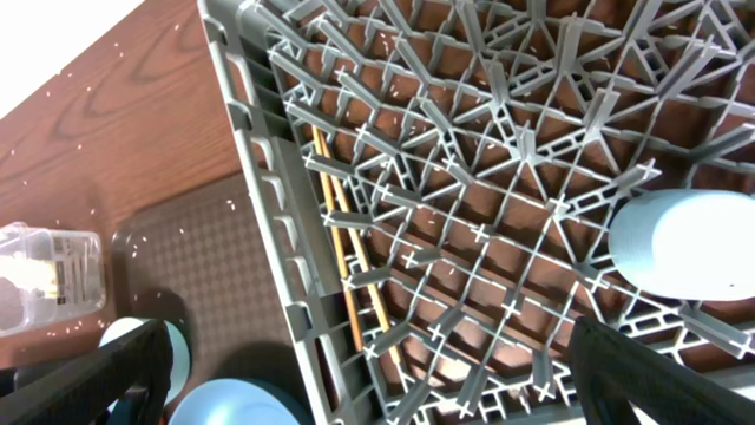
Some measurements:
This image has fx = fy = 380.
**Question:** Gripper needs to go left or right to reach the small light-blue cup at pixel (682, 241)?
**Answer:** Right.

**Question:** Would the small light-blue cup at pixel (682, 241) remain out ahead of the end effector after it moves 0.2 metres forward?
**Answer:** Nope.

